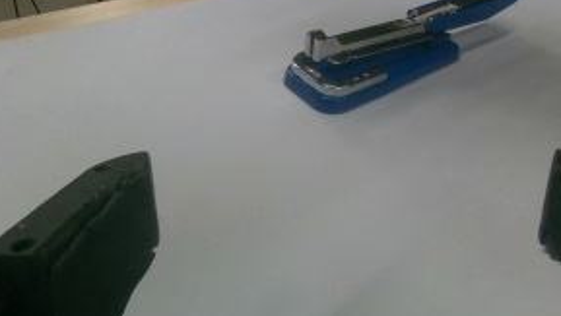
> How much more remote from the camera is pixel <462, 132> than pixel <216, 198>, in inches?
about 1.5 inches
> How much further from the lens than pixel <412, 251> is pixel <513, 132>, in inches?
about 2.4 inches
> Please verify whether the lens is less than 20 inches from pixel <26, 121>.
yes
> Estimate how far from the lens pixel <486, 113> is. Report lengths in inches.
about 10.3 inches
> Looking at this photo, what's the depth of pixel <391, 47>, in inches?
about 11.0 inches
